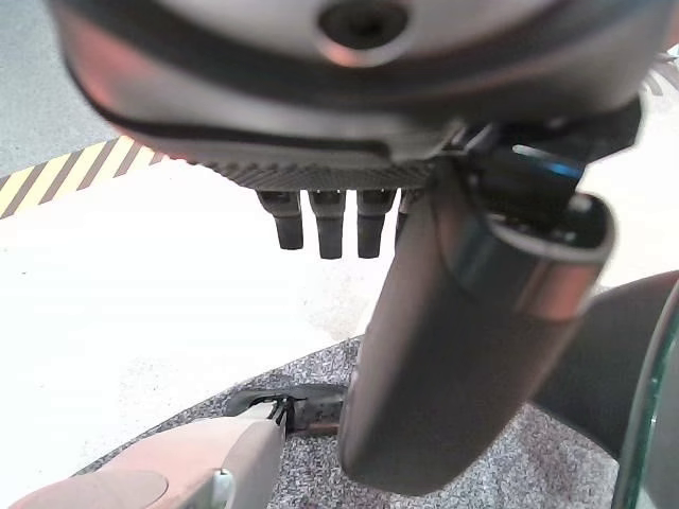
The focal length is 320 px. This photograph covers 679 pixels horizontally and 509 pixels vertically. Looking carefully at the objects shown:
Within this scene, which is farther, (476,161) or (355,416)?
(355,416)

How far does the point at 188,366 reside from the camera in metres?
0.481

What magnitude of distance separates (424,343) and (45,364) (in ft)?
2.060

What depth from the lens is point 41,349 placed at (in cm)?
46.9

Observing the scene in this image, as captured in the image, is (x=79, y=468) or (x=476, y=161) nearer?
(x=476, y=161)

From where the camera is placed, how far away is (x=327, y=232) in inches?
6.89

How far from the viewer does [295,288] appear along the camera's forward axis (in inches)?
20.99

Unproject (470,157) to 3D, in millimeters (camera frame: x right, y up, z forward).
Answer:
(19, 18, 51)

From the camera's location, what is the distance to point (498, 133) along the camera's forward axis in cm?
4.9

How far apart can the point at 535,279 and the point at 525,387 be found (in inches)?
0.84

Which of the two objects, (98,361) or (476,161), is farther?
(98,361)

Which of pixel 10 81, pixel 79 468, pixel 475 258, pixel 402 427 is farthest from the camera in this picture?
pixel 10 81

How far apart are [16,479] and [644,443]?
2.217 feet

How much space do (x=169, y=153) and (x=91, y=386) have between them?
0.556m

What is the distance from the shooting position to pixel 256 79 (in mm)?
46

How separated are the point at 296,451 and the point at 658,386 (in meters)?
0.418

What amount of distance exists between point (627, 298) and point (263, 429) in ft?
1.110

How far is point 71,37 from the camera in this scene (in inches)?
1.69

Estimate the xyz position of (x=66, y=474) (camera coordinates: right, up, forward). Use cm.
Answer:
(-38.5, -27.1, 42.6)

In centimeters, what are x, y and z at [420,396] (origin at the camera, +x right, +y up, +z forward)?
(1.2, -2.2, 5.7)

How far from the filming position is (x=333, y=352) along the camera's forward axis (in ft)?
1.634

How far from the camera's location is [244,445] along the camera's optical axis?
237 mm

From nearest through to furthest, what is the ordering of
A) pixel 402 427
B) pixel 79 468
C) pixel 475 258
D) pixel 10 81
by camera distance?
1. pixel 475 258
2. pixel 402 427
3. pixel 79 468
4. pixel 10 81
